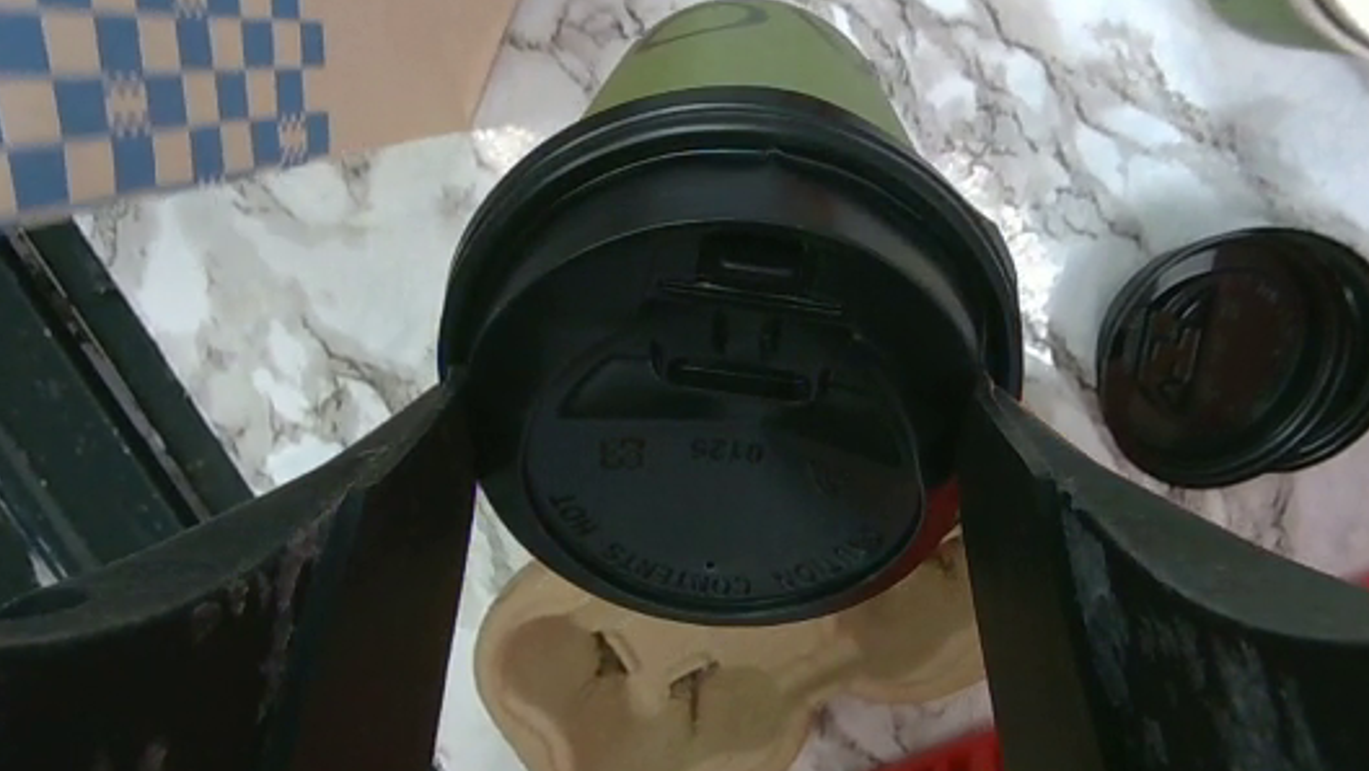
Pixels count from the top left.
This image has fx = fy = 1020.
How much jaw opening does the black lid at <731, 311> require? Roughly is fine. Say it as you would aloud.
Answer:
Seventy-five millimetres.
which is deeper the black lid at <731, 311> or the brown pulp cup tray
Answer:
The brown pulp cup tray.
